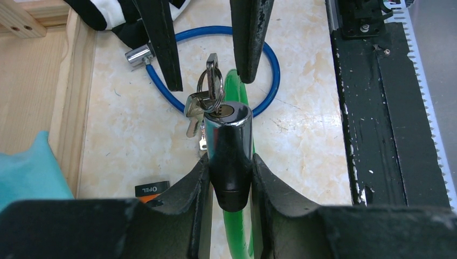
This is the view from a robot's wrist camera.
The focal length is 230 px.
width across the cylinder at (227, 124) ... 1.9 centimeters
